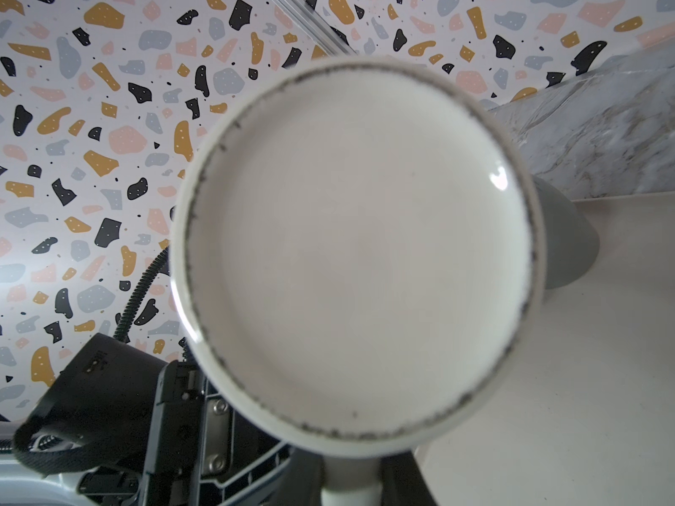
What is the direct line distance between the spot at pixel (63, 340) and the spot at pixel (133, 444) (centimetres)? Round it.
Approx. 61 centimetres

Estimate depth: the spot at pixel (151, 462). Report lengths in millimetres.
Approx. 131 millimetres

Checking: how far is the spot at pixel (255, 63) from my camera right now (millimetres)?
Approx. 629 millimetres

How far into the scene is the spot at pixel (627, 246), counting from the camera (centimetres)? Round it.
Approx. 24 centimetres

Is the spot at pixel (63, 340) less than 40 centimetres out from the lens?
No

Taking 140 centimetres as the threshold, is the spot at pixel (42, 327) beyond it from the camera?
No

